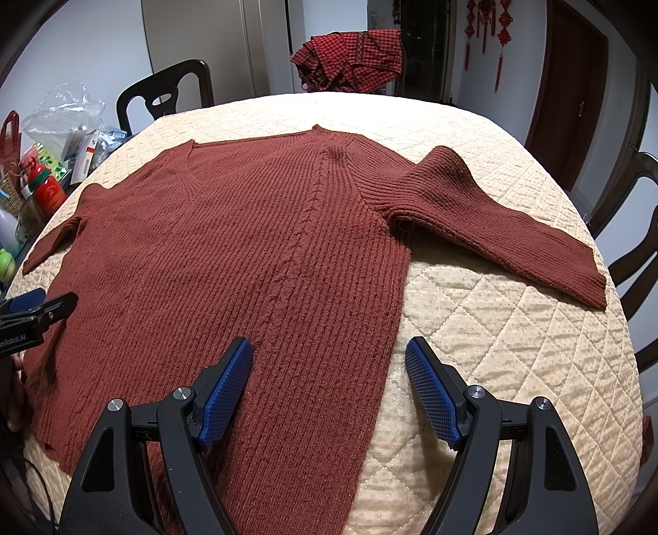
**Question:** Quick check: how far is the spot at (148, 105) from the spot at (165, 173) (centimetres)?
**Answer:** Approximately 71.1 centimetres

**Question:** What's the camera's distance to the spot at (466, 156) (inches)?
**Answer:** Approximately 9.7 inches

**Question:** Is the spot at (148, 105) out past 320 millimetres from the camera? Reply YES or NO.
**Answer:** YES

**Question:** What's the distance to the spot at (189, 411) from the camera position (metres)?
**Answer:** Approximately 0.065 metres

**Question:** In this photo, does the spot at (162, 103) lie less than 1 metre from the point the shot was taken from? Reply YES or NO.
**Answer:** YES

